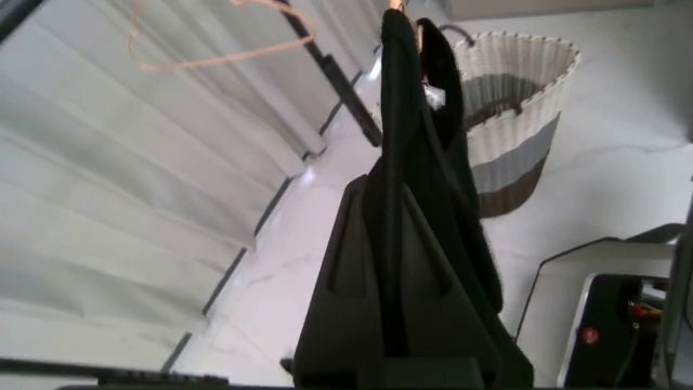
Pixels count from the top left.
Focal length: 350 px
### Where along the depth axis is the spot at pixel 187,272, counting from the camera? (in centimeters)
It's 143.8 centimeters away.

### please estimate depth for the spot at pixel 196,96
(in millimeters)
About 1252 millimeters from the camera.

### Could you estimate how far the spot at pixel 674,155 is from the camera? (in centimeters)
Looks like 100.8 centimeters.

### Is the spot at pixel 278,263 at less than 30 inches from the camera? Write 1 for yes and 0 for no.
0

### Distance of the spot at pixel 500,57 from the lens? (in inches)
Around 38.5 inches.

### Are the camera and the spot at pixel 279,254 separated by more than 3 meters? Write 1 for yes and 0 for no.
0

